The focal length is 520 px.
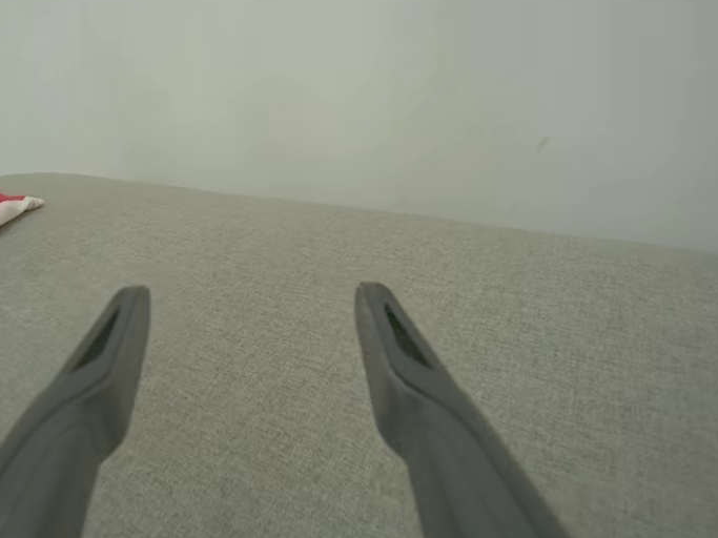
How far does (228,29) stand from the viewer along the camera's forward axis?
520mm

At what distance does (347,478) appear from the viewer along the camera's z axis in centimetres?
15.1

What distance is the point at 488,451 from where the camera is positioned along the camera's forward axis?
7.2 centimetres

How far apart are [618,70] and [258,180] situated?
0.357 metres

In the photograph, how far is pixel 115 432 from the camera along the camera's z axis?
0.079 meters

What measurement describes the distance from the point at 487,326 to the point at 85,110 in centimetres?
65.2

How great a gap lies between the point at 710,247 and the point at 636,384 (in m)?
0.322

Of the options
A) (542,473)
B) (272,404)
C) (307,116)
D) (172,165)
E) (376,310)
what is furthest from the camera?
(172,165)

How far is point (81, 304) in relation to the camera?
0.237 m

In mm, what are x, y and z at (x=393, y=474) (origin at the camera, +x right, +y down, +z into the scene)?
(10, 61, 153)

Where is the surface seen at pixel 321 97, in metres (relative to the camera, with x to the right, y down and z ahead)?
(-0.038, -0.172, 0.515)

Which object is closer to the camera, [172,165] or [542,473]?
[542,473]

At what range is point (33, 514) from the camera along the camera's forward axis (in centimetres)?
5.5

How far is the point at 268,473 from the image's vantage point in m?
0.153

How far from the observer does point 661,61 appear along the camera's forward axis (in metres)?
0.403

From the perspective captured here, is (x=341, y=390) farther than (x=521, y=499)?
Yes

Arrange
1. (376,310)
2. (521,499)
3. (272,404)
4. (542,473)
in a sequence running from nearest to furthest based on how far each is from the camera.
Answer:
(521,499)
(376,310)
(542,473)
(272,404)

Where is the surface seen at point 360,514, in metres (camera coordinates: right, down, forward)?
(0.001, 0.068, 0.141)

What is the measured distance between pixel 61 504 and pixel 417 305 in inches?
7.17

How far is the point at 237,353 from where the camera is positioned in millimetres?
202

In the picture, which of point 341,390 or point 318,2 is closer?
point 341,390

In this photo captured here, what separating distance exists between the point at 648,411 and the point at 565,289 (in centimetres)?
7.5

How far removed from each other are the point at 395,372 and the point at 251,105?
0.518 meters
